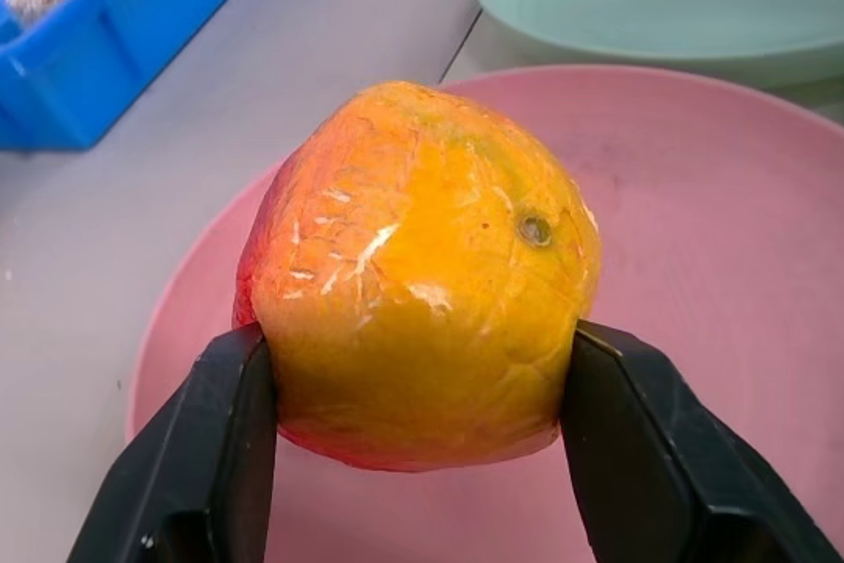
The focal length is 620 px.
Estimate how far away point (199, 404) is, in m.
0.073
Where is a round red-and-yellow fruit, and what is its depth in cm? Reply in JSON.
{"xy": [421, 272], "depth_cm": 8.0}
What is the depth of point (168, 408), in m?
0.074
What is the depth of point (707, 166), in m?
0.170
